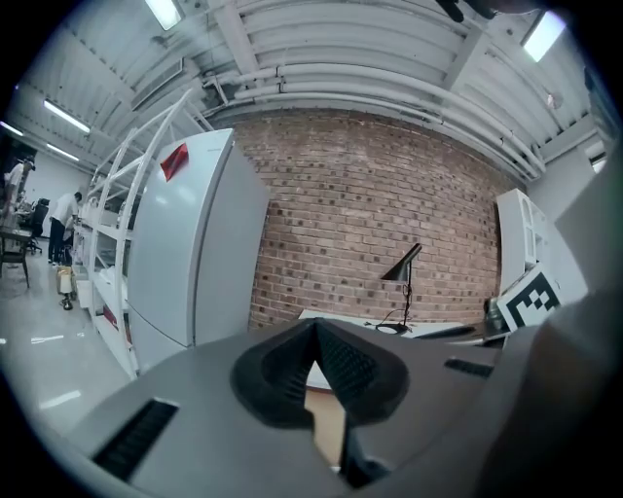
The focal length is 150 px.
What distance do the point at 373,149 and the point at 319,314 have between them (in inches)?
52.06

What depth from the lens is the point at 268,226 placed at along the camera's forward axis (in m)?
1.02

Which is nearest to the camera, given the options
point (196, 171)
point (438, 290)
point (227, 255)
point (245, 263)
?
point (196, 171)

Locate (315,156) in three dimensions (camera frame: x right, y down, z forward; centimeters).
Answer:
(3.1, -72.6, 104.9)

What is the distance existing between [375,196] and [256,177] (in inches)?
31.41

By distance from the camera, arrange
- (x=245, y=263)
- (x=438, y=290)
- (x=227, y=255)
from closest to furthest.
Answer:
(x=227, y=255) → (x=245, y=263) → (x=438, y=290)

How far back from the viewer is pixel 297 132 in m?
1.09

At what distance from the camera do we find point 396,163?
0.99 m

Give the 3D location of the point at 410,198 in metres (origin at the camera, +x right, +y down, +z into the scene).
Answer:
(0.737, -0.367, 0.951)

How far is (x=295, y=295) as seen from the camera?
3.117 feet

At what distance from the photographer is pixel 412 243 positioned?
0.92 meters

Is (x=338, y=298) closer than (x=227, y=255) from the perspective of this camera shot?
No

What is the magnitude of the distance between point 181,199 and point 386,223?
113.3cm

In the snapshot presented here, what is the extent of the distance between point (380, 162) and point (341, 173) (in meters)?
0.34

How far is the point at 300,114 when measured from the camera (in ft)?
3.68

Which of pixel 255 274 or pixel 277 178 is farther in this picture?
pixel 277 178

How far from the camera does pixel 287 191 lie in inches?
40.76

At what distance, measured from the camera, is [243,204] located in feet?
2.23

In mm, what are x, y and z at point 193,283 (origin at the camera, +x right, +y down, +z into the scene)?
(-413, 125, 423)

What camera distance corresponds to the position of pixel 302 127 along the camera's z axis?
3.595ft

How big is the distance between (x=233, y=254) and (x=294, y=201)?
57.4 centimetres

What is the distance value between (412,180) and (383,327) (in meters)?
1.08

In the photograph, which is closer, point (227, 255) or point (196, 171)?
point (196, 171)
